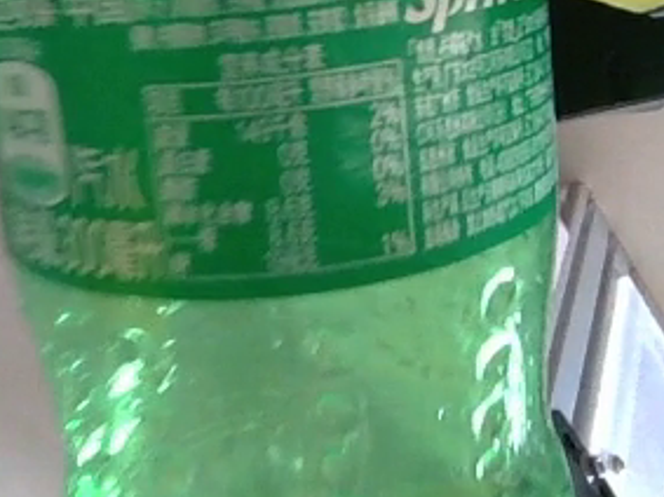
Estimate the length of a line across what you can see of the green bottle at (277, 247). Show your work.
Real size ≈ 4.9 cm
Edge pixels: (15, 261), (552, 233)
Size in the image = √((552 − 15)² + (261 − 233)²) = 538 px
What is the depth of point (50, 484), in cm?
24.1
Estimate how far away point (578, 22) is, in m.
0.12
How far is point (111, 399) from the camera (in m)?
0.08
